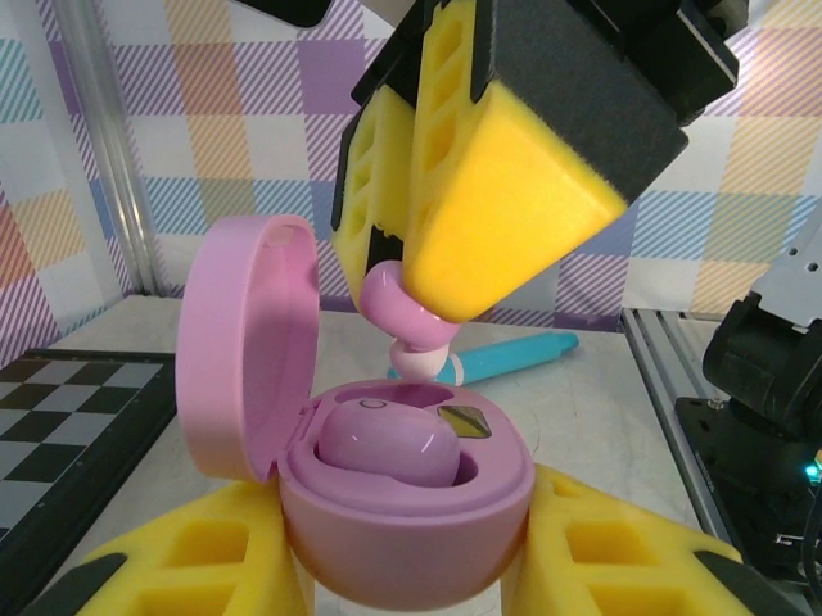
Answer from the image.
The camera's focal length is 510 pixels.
### What depth direction, closer to the camera or farther from it, takes the case at (405, 494) to the free socket?
farther

### In camera terms, the target is the seated bud at (385, 443): what left/right, up/down and forward/back move should the free socket at (428, 397) make to get there? In m, please. No need to be exact.
left 0.01 m, then down 0.00 m, then back 0.03 m

